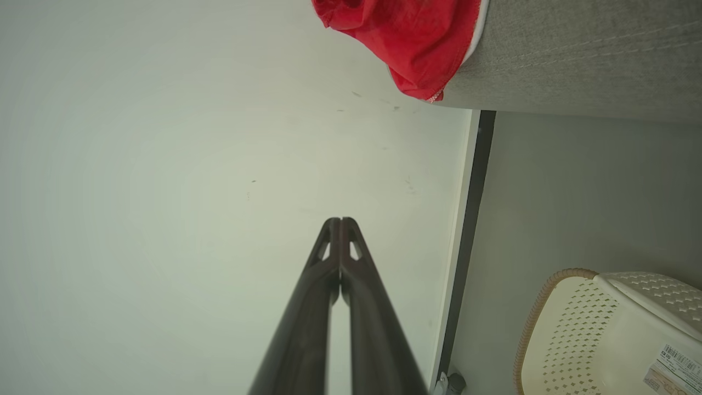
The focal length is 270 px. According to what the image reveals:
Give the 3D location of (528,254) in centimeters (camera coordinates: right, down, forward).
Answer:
(39.5, 8.9, 57.7)

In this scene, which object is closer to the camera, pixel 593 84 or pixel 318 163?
pixel 593 84

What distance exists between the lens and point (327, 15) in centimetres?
22.4

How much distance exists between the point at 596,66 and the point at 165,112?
2.215 feet

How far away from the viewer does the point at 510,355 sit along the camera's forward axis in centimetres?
64.1

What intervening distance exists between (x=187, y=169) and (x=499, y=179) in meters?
0.74

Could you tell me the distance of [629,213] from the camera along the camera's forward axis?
37.4cm

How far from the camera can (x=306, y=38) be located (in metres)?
0.52

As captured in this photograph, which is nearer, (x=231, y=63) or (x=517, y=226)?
(x=231, y=63)

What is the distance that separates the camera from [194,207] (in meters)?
0.63

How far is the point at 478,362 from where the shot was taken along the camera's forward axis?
2.558 feet

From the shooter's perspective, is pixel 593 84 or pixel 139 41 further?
pixel 139 41

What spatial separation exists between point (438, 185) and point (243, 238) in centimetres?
52.0

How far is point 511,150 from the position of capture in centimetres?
60.0

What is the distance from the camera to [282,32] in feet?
1.67

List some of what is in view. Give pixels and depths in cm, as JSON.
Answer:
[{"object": "seat", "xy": [575, 60], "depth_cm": 13.9}]

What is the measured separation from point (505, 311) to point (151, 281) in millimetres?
937

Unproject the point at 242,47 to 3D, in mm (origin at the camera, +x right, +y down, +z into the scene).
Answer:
(-214, -329, 511)
